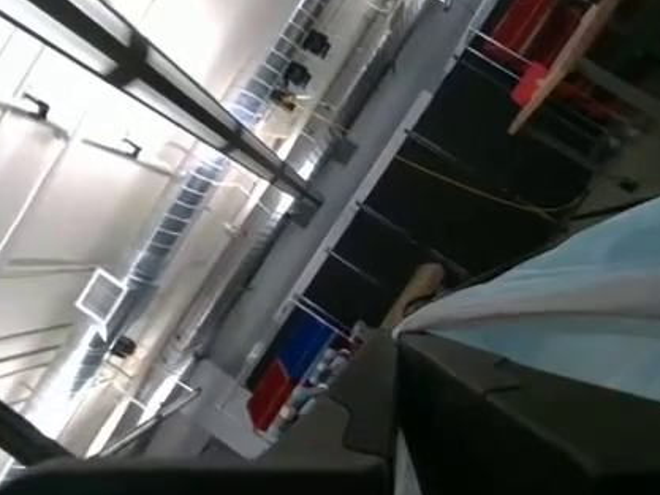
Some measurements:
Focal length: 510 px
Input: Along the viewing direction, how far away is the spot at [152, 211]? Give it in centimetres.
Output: Around 420.9 centimetres.
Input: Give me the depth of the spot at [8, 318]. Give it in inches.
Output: 138.7 inches.
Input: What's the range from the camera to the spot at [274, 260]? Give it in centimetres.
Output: Depth: 520.2 centimetres.
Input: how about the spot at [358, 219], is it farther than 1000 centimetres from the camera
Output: No
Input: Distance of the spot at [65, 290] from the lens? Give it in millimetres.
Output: 3924 millimetres, roughly.
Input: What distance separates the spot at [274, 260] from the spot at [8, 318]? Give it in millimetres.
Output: About 2376 millimetres.
